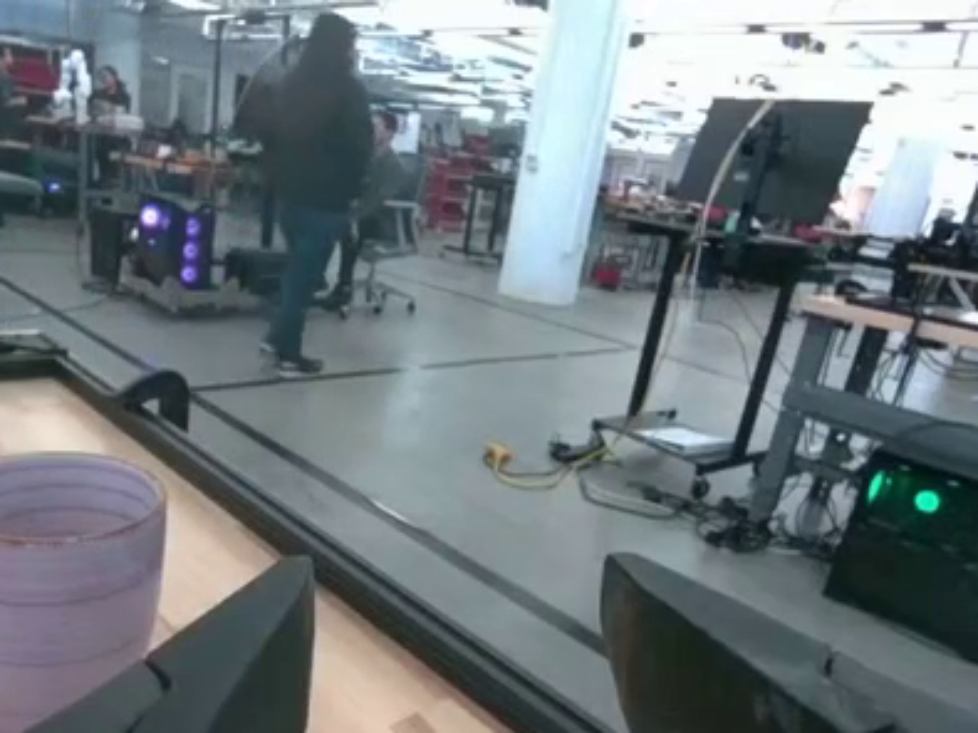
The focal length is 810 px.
### What's the depth to the ribbed lavender mug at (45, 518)? In millimeters, please.
Around 348mm.

### Sideways move to line up with the ribbed lavender mug, please. In millimeters, please.
156mm to the left.

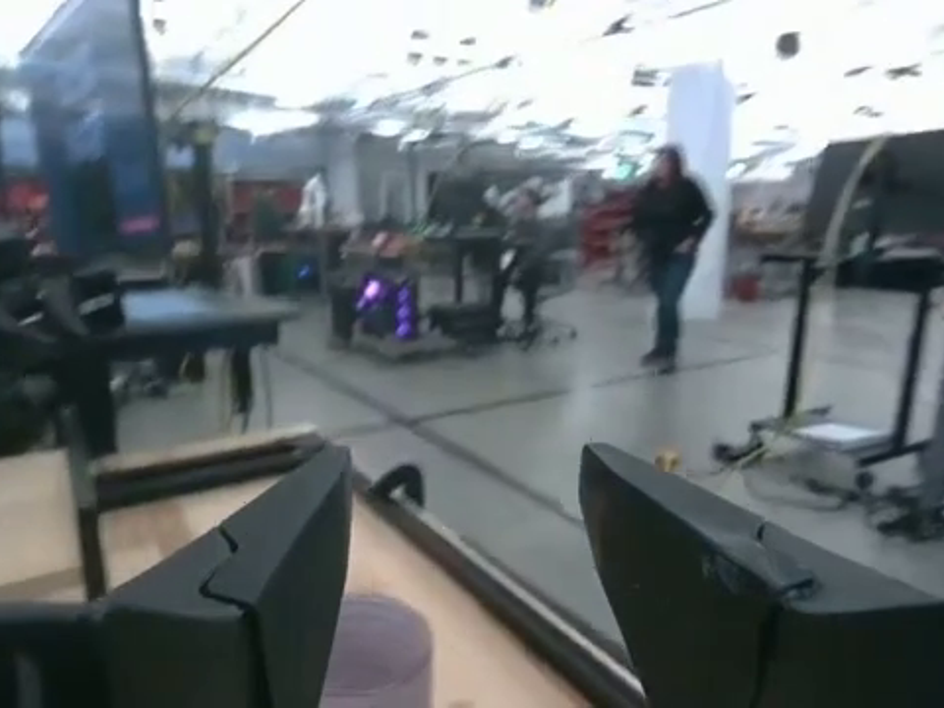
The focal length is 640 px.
### What's the depth to the ribbed lavender mug? In millimeters, please.
Around 333mm.

### Sideways move to line up with the ribbed lavender mug, please. In millimeters, please.
24mm to the left.

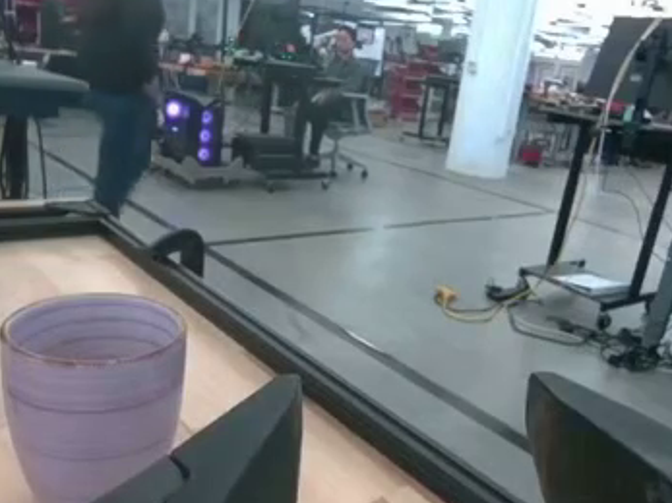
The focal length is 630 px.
### What's the depth to the ribbed lavender mug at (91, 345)? In millimeters, please.
Around 346mm.

### Sideways move to line up with the ribbed lavender mug, please. In millimeters, please.
156mm to the left.

